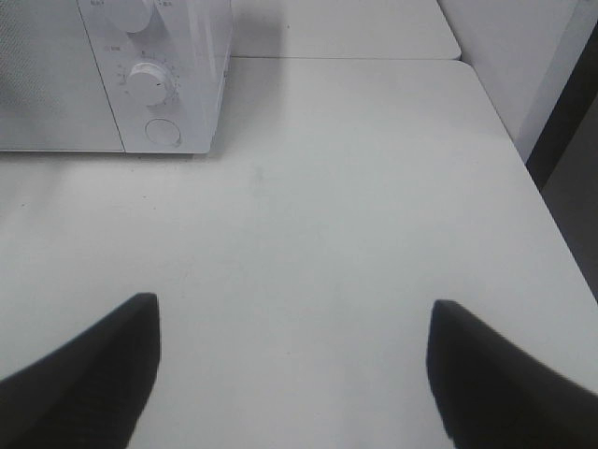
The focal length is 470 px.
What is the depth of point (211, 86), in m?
0.50
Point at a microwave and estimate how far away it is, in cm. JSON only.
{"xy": [103, 75], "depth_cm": 44.0}
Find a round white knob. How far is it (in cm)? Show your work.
Pixel: (129, 16)
Opposite edges: (106, 16), (150, 16)
Apparent span = 150 − 106 = 44 px
Real span ≈ 3.6 cm
Depth = focal length × real span ÷ apparent span = 470 × 3.6 ÷ 44 = 38.5 cm
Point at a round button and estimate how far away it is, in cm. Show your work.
Pixel: (163, 131)
Opposite edges: (146, 132), (179, 132)
Apparent span = 179 − 146 = 33 px
Real span ≈ 3.4 cm
Depth = focal length × real span ÷ apparent span = 470 × 3.4 ÷ 33 = 48.4 cm
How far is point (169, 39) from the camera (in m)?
0.42
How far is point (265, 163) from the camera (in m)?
0.52
